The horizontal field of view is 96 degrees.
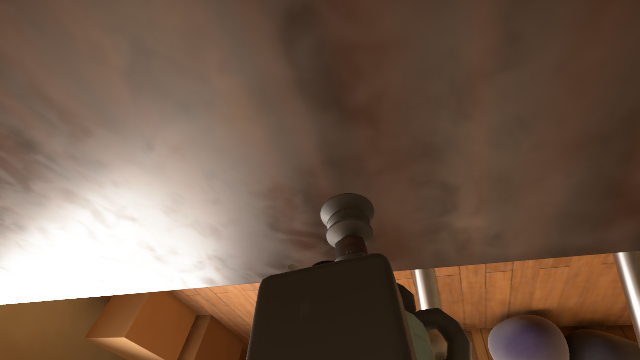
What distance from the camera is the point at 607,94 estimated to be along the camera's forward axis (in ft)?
0.403

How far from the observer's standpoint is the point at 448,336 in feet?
0.266

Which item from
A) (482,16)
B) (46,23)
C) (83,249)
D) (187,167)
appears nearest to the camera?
(482,16)

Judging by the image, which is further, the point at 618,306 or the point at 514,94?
the point at 618,306

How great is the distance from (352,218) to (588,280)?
7.342ft

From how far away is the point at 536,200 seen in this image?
16.5cm

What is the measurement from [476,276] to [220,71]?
2.006m

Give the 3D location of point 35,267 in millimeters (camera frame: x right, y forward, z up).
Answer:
(-294, 299, -91)

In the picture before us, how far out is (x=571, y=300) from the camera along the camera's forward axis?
1808mm

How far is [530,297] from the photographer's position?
183.8 centimetres

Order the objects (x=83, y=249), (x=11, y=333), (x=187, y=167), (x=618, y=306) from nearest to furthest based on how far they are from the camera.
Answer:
(x=187, y=167) → (x=83, y=249) → (x=618, y=306) → (x=11, y=333)

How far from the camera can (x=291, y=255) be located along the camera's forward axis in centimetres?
23.1

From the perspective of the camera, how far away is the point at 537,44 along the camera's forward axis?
0.373 feet

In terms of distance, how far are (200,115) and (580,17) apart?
0.551 feet

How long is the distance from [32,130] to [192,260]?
14.2 centimetres

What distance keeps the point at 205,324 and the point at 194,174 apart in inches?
112.08

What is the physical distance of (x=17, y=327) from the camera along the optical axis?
2.074 metres

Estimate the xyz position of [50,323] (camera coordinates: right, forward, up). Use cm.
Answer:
(-210.1, 225.3, -111.9)

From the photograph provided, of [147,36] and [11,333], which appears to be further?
[11,333]

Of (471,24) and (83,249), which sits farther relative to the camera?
(83,249)

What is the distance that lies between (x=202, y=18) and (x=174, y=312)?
9.190ft

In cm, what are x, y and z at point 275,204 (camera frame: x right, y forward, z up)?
(-3.0, 19.3, -1.6)

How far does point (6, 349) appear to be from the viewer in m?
2.002
